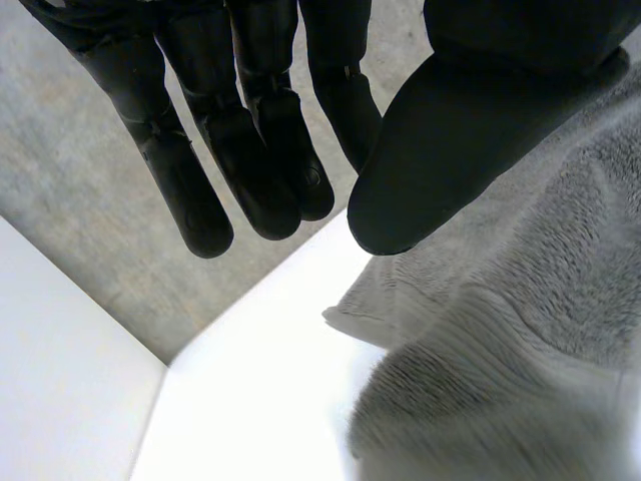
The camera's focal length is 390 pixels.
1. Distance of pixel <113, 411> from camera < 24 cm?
No.
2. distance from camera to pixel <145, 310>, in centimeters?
64.2
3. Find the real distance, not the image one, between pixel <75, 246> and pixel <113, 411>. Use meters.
0.269
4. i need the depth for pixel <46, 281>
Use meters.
0.549
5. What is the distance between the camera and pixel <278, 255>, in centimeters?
67.0
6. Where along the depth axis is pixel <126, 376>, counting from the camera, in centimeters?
54.4
